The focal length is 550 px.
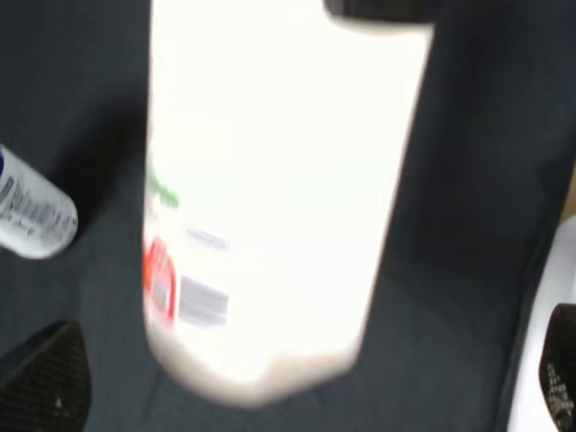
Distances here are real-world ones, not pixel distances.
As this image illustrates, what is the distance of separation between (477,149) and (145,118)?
257 millimetres

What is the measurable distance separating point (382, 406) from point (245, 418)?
89 millimetres

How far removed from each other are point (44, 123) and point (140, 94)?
0.257 ft

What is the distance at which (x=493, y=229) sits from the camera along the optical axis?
1.279 ft

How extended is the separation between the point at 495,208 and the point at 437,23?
0.16 m

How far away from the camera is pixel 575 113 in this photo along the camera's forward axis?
414mm

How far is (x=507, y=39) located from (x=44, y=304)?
1.324 feet

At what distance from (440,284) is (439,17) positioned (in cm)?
21.9

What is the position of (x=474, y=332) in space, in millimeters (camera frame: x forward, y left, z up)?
(369, -125, -80)

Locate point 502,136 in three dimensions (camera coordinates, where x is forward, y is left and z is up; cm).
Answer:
(41.1, -16.0, 5.7)

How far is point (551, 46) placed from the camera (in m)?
0.43

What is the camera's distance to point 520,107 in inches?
16.45

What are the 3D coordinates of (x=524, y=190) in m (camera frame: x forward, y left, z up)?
(0.398, -0.170, 0.016)

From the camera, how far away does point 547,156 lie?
1.327 feet

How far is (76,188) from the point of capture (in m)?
0.42

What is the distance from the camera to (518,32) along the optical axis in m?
0.44

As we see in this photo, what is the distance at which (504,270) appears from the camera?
1.248 feet

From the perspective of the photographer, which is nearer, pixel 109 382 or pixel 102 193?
pixel 109 382

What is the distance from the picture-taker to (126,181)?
0.42 meters

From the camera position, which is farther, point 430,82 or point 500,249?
point 430,82
